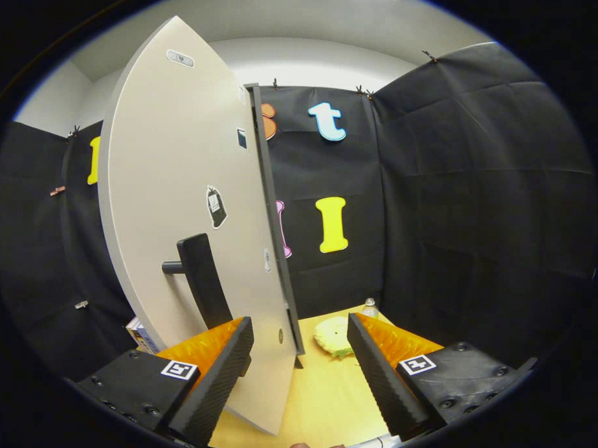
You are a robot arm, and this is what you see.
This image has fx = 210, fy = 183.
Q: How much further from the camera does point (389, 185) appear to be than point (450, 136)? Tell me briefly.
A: Approximately 0.450 m.
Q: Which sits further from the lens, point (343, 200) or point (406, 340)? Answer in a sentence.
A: It would be point (343, 200).
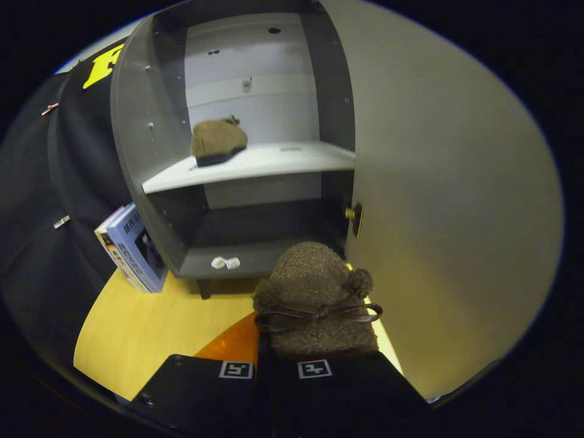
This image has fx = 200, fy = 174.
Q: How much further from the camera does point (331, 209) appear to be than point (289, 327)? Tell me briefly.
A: Approximately 0.394 m.
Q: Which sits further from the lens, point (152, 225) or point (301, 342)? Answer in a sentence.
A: It would be point (152, 225).
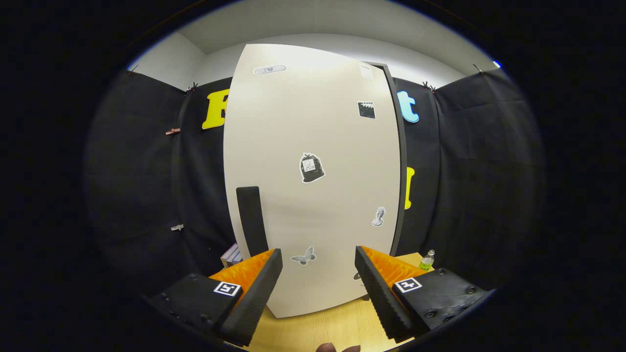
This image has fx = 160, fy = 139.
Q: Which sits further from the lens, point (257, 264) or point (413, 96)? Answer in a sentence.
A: It would be point (413, 96).
